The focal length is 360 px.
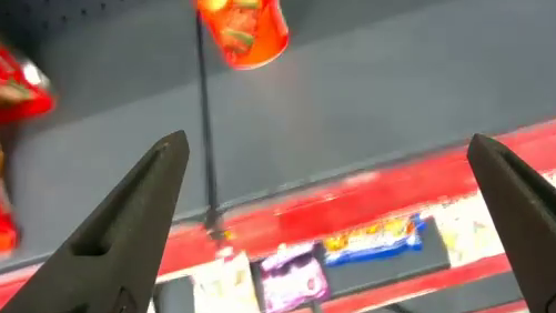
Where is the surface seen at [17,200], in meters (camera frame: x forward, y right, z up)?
(0.344, -0.235, -0.040)

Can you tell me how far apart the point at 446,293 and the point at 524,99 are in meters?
0.815

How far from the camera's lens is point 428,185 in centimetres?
25.8

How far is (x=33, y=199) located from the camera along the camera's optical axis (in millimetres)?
339

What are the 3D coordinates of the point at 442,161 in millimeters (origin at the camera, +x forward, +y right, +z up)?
(249, 116, -4)

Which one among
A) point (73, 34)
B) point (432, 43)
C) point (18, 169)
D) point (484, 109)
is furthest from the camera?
point (73, 34)

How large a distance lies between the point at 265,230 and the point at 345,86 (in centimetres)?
13.6

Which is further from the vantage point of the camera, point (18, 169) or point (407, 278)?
point (407, 278)

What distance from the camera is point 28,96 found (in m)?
0.397

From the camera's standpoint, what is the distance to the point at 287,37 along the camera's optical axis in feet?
1.166

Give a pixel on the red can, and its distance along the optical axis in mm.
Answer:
[232,6], 289 mm

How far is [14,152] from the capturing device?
0.382 m

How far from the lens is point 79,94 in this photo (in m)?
0.403

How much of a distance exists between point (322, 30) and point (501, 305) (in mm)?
897

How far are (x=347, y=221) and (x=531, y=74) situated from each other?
17.7cm

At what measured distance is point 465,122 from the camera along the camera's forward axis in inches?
9.97

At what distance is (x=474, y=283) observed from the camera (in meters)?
0.899

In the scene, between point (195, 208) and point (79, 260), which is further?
point (195, 208)
